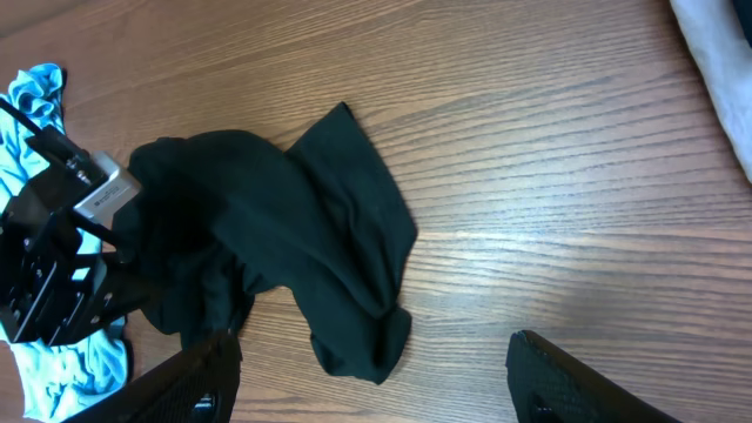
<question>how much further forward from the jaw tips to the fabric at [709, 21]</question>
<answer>In the gripper's forward direction, the gap from the tips to the fabric at [709, 21] measures 187 millimeters.</answer>
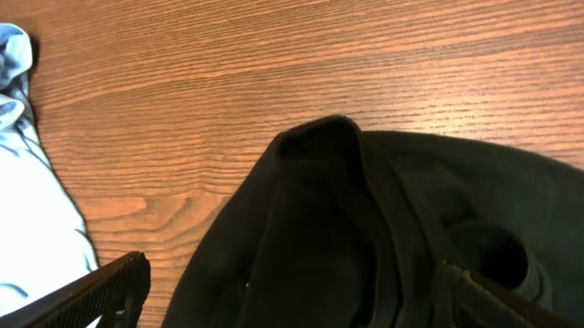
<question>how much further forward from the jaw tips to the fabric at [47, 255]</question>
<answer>In the gripper's forward direction, the gap from the tips to the fabric at [47, 255] measures 111 millimeters.</answer>
